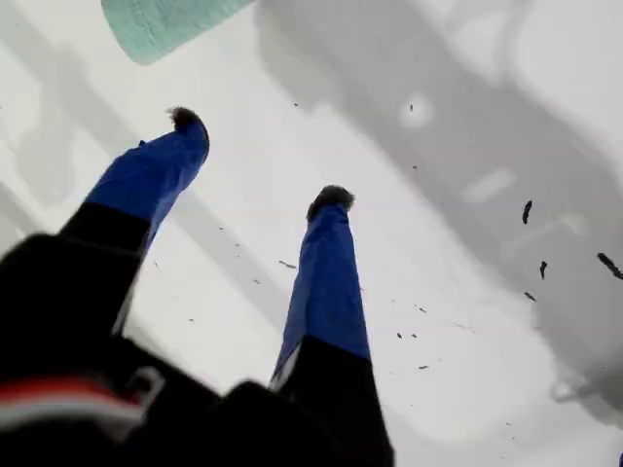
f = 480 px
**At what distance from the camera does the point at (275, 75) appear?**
217 mm.

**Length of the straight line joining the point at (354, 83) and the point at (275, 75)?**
37 mm.

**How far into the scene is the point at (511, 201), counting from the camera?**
204 mm.

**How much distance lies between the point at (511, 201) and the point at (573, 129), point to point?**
38 mm.

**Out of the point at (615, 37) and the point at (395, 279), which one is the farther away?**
The point at (395, 279).

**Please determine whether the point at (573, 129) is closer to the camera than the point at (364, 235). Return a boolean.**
True

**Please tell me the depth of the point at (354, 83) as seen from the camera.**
205 mm.

